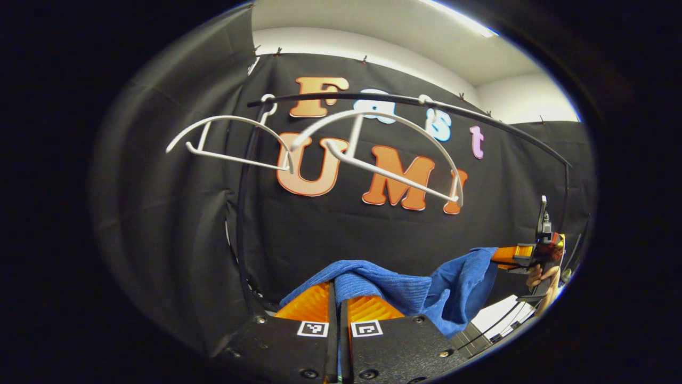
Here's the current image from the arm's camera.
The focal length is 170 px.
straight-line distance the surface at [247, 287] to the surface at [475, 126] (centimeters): 166
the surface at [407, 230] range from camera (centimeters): 89
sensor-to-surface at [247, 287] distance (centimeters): 34
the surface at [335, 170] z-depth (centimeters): 80
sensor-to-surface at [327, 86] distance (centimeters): 77
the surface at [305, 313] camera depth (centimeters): 7
